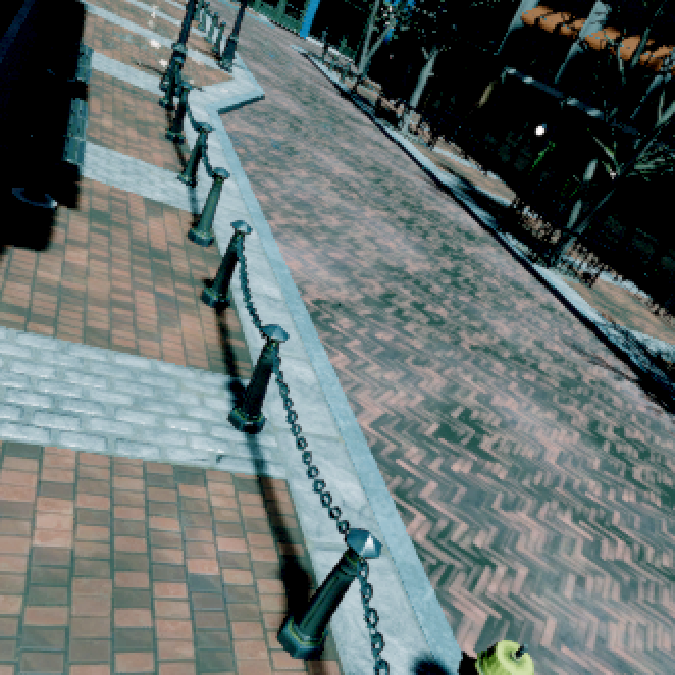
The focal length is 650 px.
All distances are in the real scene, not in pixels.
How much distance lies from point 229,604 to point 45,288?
342 centimetres

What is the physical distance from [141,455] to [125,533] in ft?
2.31

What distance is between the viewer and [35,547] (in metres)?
3.41

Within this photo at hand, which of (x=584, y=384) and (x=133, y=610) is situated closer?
(x=133, y=610)

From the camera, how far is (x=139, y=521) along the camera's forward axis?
386 cm

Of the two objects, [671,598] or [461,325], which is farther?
[461,325]

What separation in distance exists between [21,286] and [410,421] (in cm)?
372

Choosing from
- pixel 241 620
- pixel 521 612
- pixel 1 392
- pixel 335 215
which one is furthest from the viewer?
pixel 335 215

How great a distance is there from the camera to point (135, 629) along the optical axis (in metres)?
3.20

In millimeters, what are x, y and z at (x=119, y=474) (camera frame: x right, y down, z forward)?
(-1383, 887, 4143)

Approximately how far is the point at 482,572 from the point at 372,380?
8.80ft

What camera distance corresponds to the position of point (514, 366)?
9501 mm

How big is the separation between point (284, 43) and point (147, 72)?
24019mm

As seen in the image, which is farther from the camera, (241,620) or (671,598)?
(671,598)

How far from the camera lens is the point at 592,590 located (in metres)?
5.34

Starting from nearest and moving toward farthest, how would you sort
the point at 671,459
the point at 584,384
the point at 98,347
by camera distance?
1. the point at 98,347
2. the point at 671,459
3. the point at 584,384

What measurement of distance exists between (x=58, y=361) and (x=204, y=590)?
219cm

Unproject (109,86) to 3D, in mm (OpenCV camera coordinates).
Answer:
(-3978, -4282, 12553)

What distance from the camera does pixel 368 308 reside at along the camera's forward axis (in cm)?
893

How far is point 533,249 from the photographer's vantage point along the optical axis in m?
17.4

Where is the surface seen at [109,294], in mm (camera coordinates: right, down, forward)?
(-2033, -338, 6097)

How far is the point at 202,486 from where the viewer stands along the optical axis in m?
4.35

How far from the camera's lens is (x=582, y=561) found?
5.67 metres
